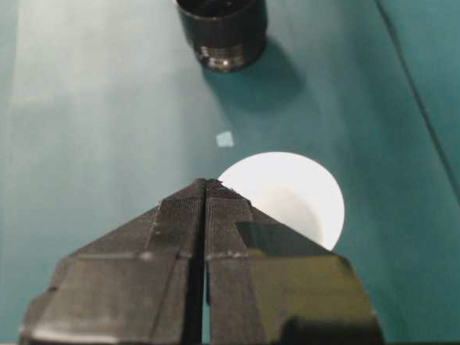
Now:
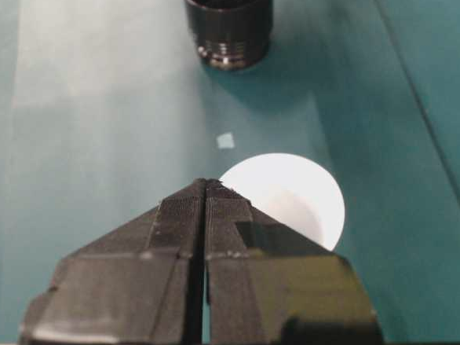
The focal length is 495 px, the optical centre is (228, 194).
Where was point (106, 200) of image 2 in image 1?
[105, 199]
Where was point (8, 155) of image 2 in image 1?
[7, 154]
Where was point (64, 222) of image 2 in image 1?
[63, 220]
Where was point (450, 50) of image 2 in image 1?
[450, 50]
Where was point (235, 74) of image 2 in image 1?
[233, 74]
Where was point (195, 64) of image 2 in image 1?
[192, 64]
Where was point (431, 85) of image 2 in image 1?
[430, 84]
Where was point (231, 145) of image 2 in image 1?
[231, 144]
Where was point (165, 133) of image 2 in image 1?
[164, 132]
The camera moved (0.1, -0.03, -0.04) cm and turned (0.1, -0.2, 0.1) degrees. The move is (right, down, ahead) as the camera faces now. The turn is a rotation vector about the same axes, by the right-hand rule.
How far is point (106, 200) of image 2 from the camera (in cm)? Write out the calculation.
In image 1: (105, 199)
Lens distortion: small
Corrected for the turn = (105, 199) rotated by (-0.1, 0.2, -0.1) degrees = (107, 200)
Shift in x = 107 − 106 = 1 px, too small to triangulate
Depth by eye ≈ 38.4 cm
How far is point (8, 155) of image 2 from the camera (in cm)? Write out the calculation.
In image 1: (7, 154)
Lens distortion: small
Corrected for the turn = (7, 154) rotated by (-0.1, 0.2, -0.1) degrees = (9, 155)
Shift in x = 9 − 8 = 1 px, too small to triangulate
Depth by eye ≈ 42.1 cm
